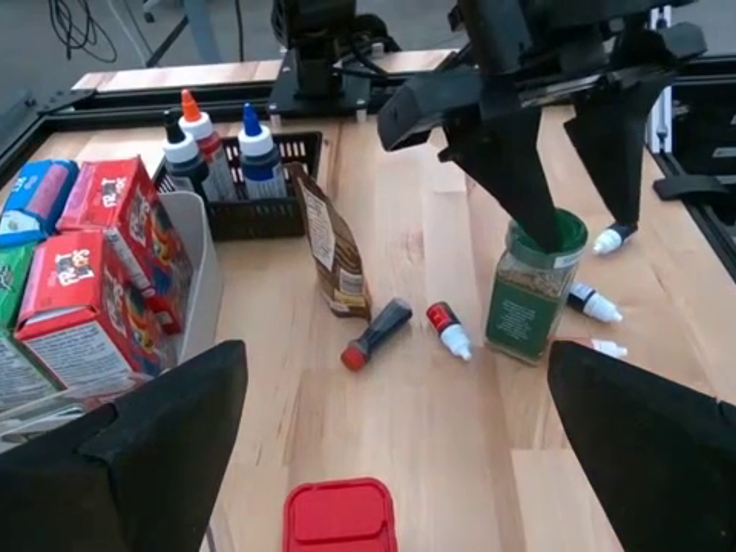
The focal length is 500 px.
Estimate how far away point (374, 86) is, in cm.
63.0
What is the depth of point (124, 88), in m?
0.717
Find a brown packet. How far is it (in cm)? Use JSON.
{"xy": [333, 247], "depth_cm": 35.5}
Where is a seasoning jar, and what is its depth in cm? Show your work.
Pixel: (534, 273)
Edge pixels: (497, 269), (567, 293)
Span in the image = sqrt((567 - 497)^2 + (293 - 269)^2) = 74 px
Real span ≈ 4.4 cm
Depth = focal length * real span / span in the image = 500 * 4.4 / 74 = 29.7 cm
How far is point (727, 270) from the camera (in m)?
0.399
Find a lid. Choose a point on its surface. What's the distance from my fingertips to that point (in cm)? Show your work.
Where the fingertips would meet: at (402, 367), depth ≈ 11.0 cm
Lid: at (338, 511), depth ≈ 21.7 cm
Ahead = object depth - fingertip depth = 21.7 - 11.0 = 10.7 cm
Right of the fingertips ≈ -1.8 cm
Down from the fingertips ≈ 8.2 cm
Straight-line distance = sqrt(ahead^2 + right^2 + down^2) = sqrt(10.7^2 + (-1.8)^2 + 8.2^2) = 13.6 cm
